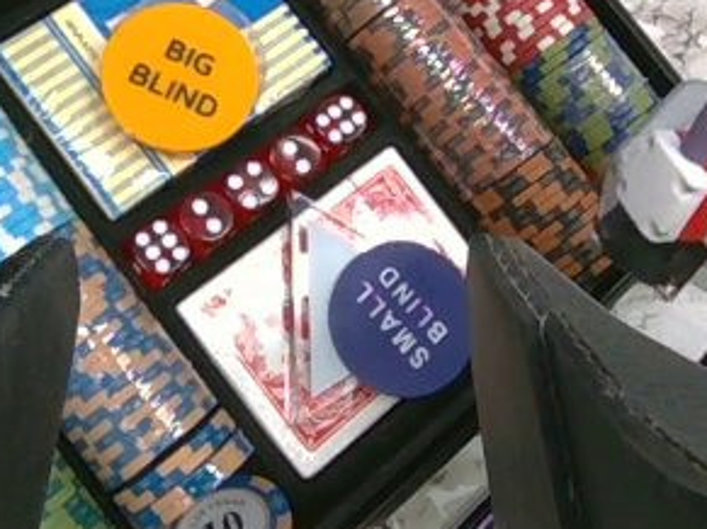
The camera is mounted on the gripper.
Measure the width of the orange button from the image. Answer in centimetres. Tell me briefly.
Close to 4.8 cm.
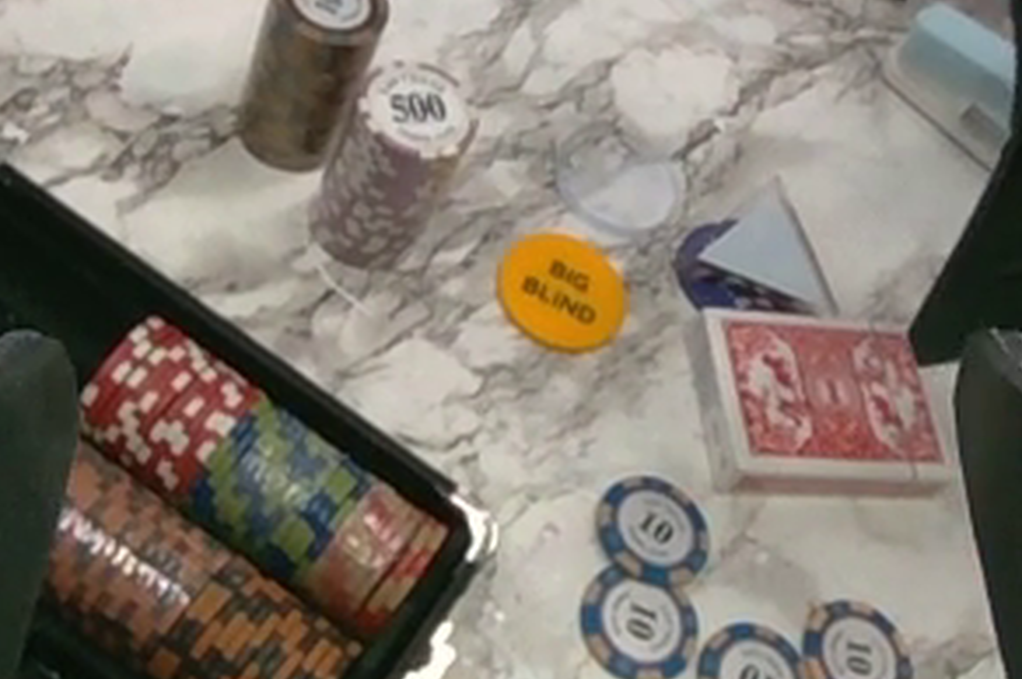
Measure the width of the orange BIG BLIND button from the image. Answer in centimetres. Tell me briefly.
Close to 4.7 cm.
